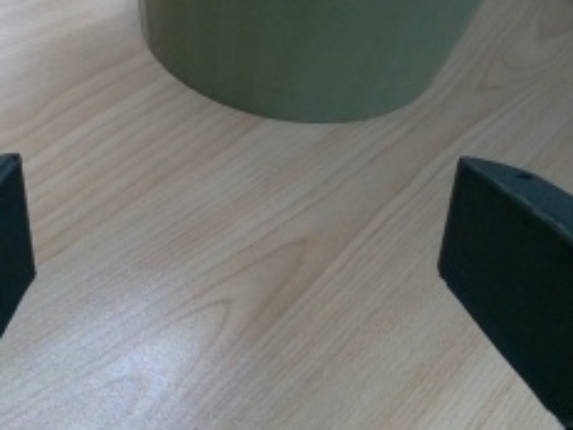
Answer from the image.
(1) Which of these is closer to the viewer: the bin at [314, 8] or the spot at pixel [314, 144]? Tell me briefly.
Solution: The bin at [314, 8], I think.
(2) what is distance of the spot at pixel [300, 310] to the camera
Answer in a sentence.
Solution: The depth is 19 centimetres.
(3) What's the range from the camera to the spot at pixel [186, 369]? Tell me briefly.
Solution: Approximately 17 centimetres.
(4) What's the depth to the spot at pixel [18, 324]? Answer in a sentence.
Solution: It's about 16 centimetres away.
